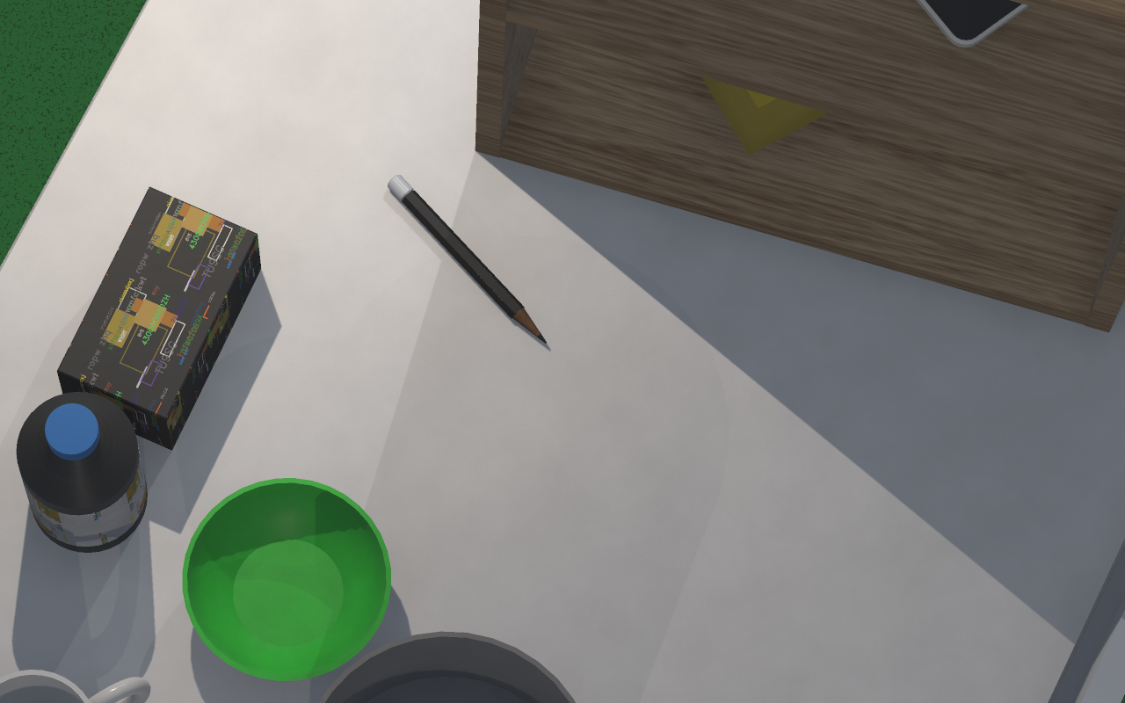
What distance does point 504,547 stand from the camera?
2.85 meters

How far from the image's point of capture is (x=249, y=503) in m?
2.83

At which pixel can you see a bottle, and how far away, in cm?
(83, 472), 272.9 cm

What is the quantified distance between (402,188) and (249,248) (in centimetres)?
12.2

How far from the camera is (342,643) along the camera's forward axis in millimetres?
2815

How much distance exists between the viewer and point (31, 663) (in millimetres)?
2822

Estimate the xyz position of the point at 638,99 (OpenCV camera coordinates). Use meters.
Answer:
(0.046, -0.153, 2.917)

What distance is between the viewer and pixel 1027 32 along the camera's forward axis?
2685mm

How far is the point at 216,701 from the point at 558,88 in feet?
1.40

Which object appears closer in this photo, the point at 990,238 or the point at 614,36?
the point at 614,36

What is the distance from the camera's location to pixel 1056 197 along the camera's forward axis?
2.91 m

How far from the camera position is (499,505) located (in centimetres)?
285.7

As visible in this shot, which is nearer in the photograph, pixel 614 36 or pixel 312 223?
pixel 614 36

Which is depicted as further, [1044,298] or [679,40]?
[1044,298]

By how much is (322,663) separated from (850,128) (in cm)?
46.0

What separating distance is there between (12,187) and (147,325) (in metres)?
0.75

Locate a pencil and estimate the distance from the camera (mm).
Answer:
(462, 253), 2891 mm

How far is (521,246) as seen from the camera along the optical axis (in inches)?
114.32

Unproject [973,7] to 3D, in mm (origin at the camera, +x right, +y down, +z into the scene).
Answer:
(229, -192, 2680)
